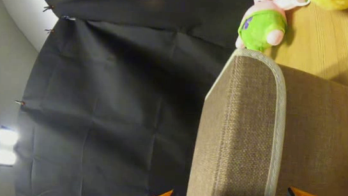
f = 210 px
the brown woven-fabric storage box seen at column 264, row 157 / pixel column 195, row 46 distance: 1033 mm
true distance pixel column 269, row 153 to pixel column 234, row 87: 66 mm
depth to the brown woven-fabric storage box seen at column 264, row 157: 139 mm
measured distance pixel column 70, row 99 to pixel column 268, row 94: 1131 mm
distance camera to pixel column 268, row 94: 153 mm
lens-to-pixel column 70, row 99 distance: 1072 mm
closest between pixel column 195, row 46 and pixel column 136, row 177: Pixel column 136, row 177
